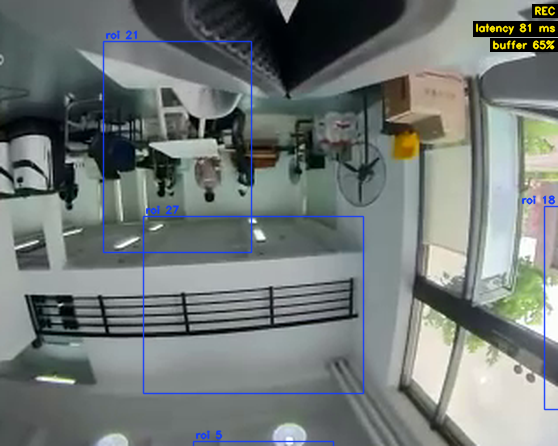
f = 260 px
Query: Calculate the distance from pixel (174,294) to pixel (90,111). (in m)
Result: 2.82 m.
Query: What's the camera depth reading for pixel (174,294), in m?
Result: 3.75 m.
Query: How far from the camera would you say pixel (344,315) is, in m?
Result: 4.49 m.
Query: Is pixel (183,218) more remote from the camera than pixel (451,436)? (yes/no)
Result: Yes.
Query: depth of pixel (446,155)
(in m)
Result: 2.73 m.
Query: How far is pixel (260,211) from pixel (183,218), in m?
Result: 2.05 m.
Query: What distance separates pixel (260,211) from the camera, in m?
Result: 7.06 m.
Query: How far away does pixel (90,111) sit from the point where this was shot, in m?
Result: 2.86 m.
